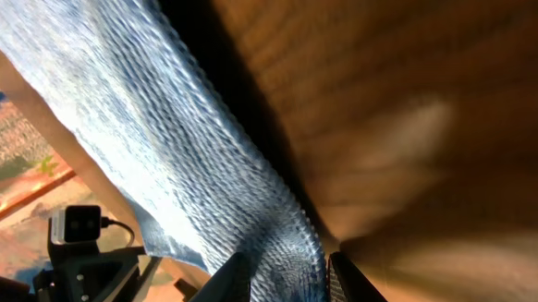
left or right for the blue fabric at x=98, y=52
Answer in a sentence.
Relative to the gripper, the blue fabric at x=98, y=52 is on the left.

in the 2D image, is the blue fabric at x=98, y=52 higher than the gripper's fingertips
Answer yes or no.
Yes.

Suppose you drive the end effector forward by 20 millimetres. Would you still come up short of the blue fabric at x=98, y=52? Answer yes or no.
yes

